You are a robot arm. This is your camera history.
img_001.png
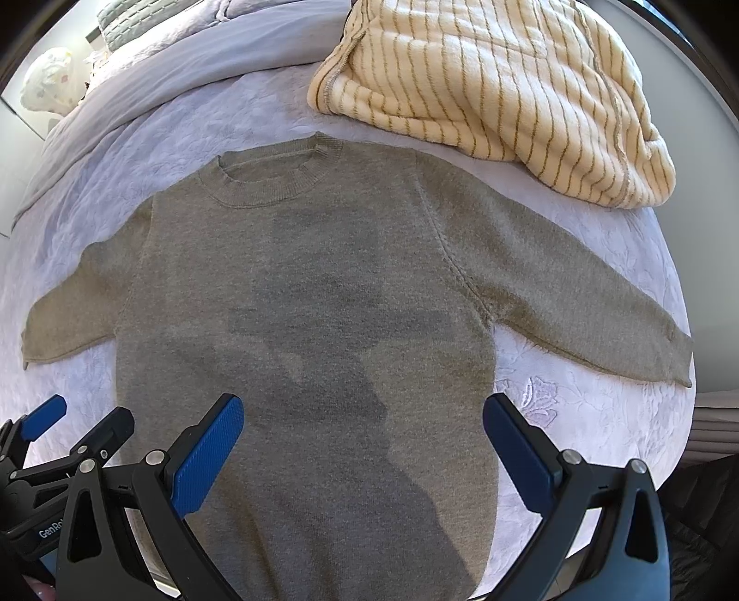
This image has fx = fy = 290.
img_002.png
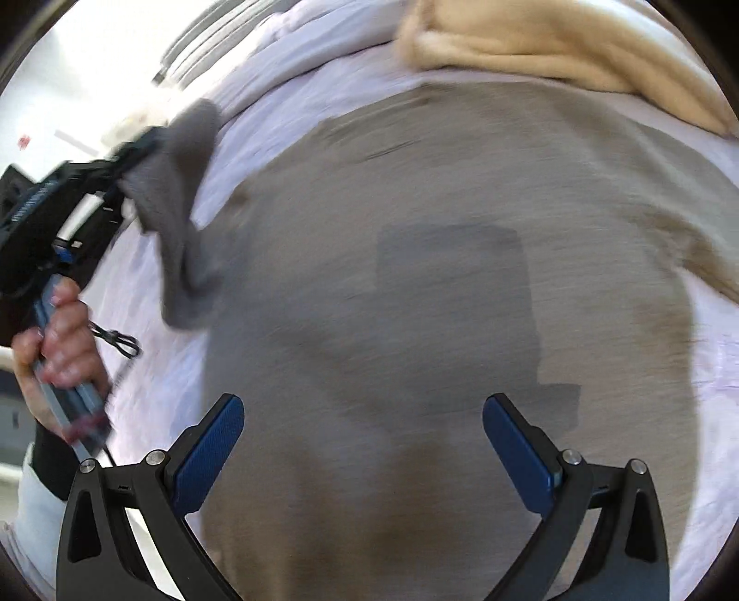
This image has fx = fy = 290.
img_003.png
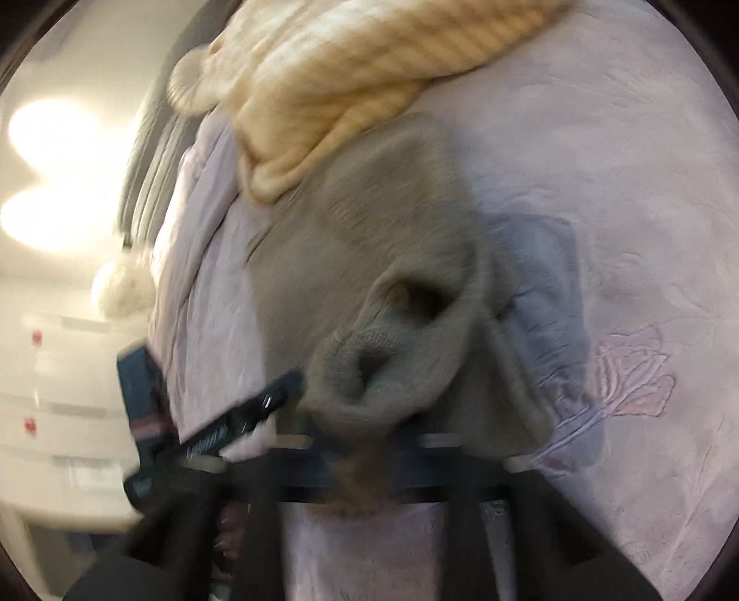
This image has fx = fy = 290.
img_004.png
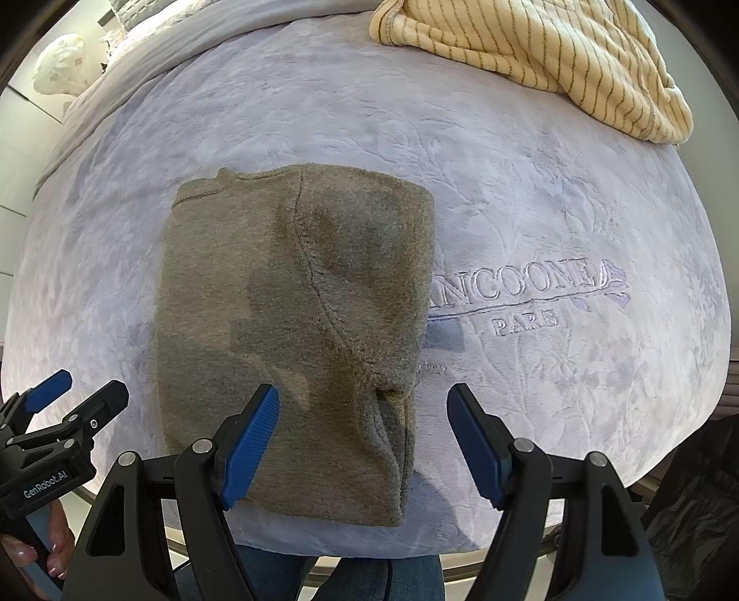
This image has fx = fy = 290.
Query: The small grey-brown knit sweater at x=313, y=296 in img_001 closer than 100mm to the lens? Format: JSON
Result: {"answer": false}
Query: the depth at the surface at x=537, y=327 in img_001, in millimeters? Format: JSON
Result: {"answer_mm": 196}
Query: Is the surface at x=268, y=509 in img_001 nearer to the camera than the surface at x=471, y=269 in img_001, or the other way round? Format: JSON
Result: {"answer": "surface at x=268, y=509 in img_001"}
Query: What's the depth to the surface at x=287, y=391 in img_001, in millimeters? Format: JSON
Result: {"answer_mm": 183}
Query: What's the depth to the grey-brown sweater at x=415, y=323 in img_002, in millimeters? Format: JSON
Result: {"answer_mm": 186}
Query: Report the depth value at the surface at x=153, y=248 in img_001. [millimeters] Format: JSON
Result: {"answer_mm": 222}
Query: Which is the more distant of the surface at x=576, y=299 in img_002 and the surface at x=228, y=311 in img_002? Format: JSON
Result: {"answer": "surface at x=228, y=311 in img_002"}
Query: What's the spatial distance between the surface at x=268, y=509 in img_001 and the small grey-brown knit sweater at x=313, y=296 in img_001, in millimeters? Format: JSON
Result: {"answer_mm": 157}
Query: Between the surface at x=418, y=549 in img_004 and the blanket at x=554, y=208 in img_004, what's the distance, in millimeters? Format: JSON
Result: {"answer_mm": 337}
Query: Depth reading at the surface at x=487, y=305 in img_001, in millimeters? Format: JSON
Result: {"answer_mm": 200}
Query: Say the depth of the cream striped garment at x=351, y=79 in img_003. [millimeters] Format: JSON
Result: {"answer_mm": 183}
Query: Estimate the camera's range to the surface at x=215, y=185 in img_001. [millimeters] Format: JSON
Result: {"answer_mm": 239}
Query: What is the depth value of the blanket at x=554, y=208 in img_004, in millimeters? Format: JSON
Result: {"answer_mm": 209}
